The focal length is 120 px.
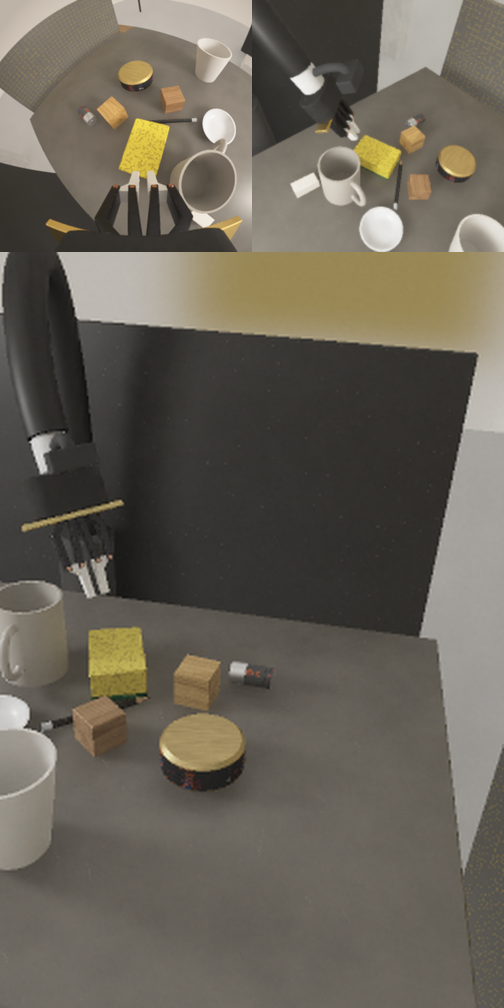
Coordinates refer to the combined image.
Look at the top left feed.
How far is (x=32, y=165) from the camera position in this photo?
1.21 m

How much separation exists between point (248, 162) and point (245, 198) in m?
0.08

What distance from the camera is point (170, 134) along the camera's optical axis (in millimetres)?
235

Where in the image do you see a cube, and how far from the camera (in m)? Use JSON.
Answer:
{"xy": [171, 99], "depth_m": 0.220}

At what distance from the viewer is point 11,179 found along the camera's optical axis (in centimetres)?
31.9

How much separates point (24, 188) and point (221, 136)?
26.60 inches

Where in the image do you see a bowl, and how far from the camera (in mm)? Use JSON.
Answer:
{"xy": [219, 125], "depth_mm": 210}

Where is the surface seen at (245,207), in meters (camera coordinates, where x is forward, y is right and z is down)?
(0.130, 0.243, 0.176)

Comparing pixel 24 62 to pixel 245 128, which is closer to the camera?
pixel 245 128

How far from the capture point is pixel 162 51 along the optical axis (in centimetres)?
33.5

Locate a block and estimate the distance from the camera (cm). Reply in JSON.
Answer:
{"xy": [202, 219], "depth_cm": 13.9}

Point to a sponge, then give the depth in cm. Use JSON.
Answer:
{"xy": [144, 147], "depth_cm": 19.9}

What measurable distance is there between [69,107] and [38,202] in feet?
1.34

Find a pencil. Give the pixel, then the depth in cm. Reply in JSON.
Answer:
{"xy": [175, 120], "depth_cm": 23.6}

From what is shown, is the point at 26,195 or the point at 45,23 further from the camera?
the point at 26,195

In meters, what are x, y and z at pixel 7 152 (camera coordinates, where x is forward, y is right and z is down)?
(0.982, -1.424, 0.308)

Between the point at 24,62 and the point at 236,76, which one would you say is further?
the point at 24,62

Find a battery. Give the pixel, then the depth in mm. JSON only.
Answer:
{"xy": [87, 115], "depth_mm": 268}

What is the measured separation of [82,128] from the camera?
0.29 meters

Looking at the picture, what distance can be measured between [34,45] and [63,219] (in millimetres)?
687

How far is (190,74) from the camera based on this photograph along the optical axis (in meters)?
0.28

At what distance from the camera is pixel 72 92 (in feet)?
1.14

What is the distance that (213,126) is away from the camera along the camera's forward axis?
213mm
